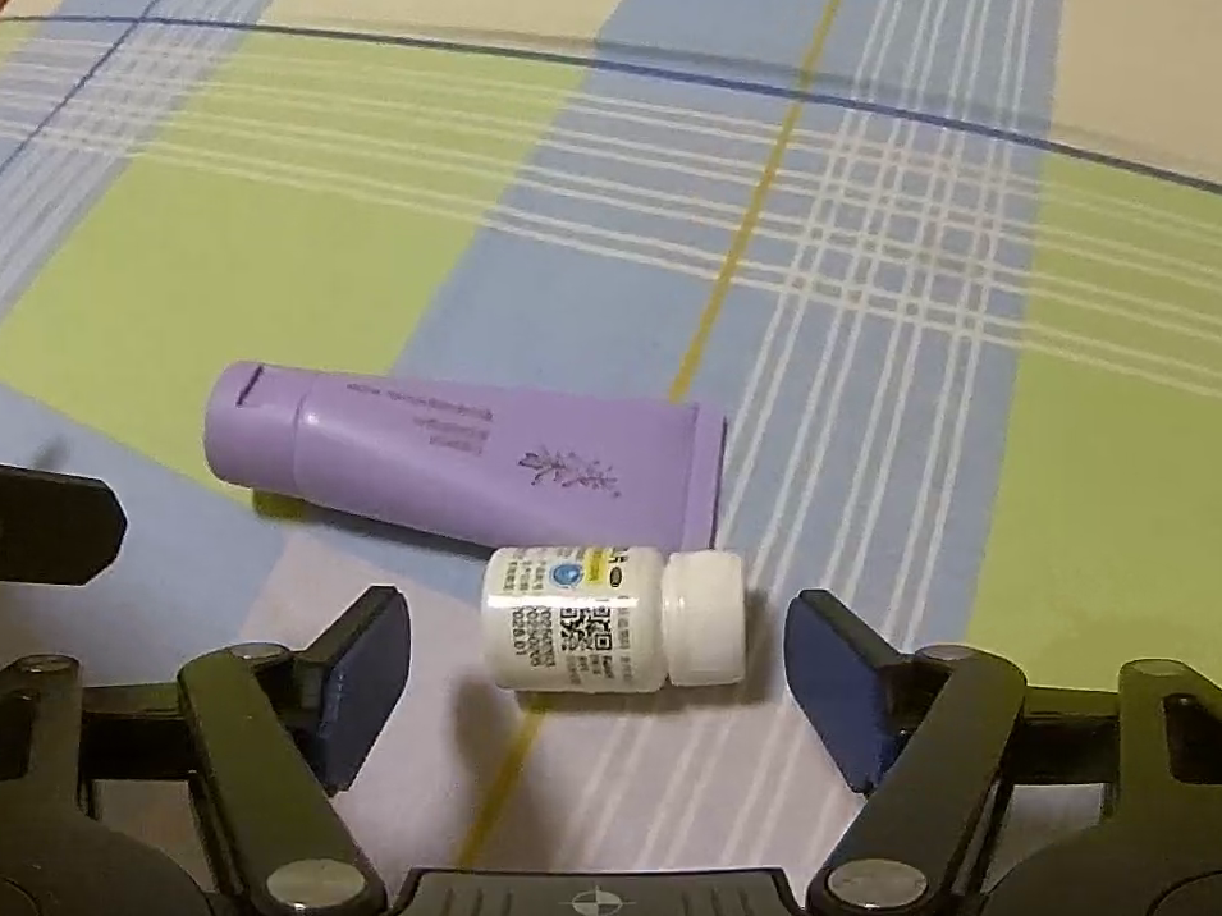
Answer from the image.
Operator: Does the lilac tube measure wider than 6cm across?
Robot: Nope.
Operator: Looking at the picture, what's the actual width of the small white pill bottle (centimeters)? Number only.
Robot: 2.6
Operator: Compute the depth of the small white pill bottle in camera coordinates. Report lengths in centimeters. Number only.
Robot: 16.3
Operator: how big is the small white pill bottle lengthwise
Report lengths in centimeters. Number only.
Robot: 4.6
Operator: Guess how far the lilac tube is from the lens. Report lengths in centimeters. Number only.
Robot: 19.3
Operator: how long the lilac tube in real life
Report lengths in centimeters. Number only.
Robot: 11.2
